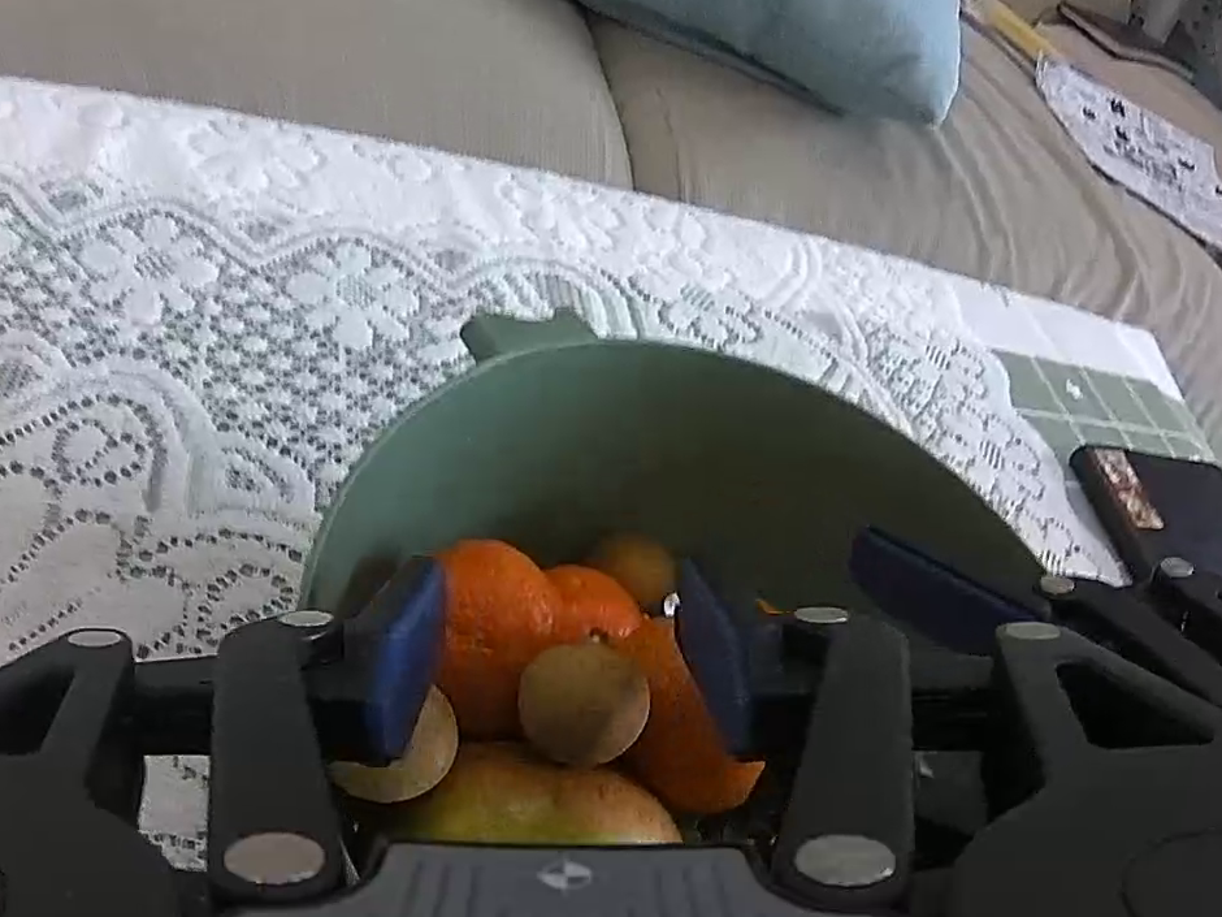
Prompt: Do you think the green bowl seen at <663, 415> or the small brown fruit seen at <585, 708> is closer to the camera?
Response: I'd say the small brown fruit.

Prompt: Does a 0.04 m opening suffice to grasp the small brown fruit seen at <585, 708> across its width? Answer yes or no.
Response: yes

